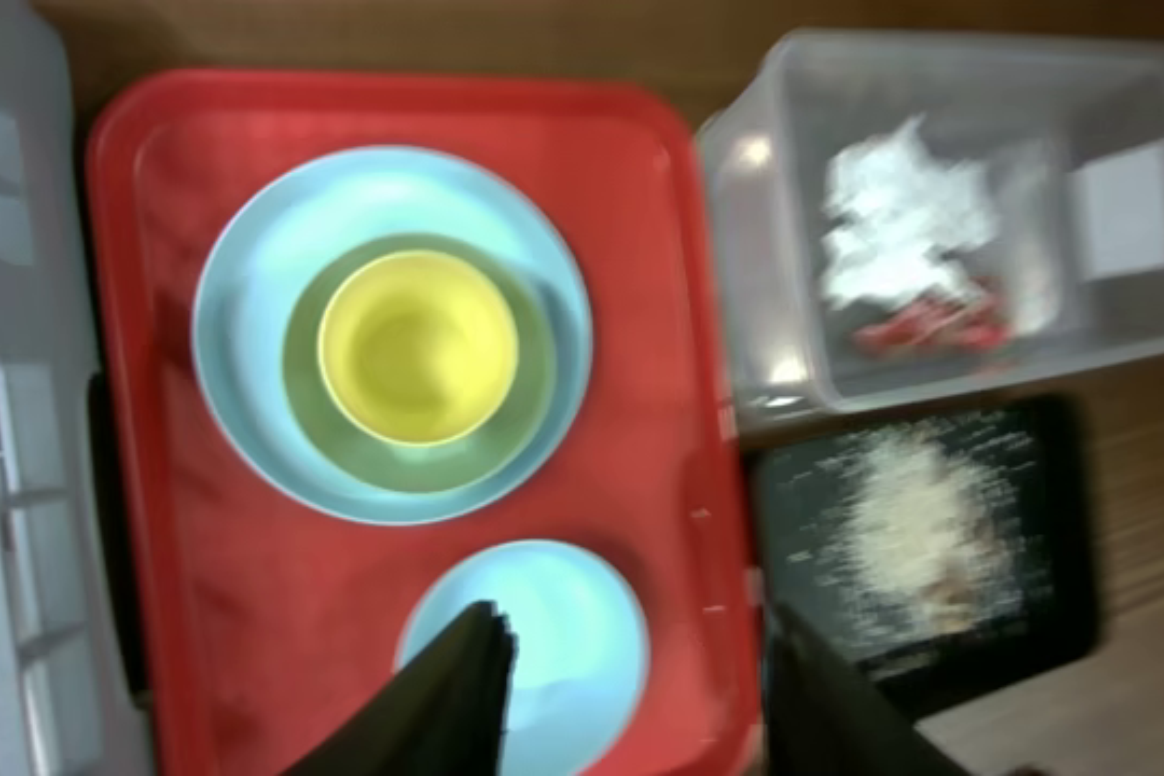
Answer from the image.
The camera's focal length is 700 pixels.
(1) Holding which one near the lens would let the robot see less of the scene, the yellow-green cup or the plate at pixel <251, 259>?
[A] the yellow-green cup
[B] the plate
Solution: B
(2) On a crowded shelf, which would be easier to squeeze into a gap, the plate at pixel <251, 259> or the yellow-green cup?
[A] the plate
[B] the yellow-green cup
Solution: B
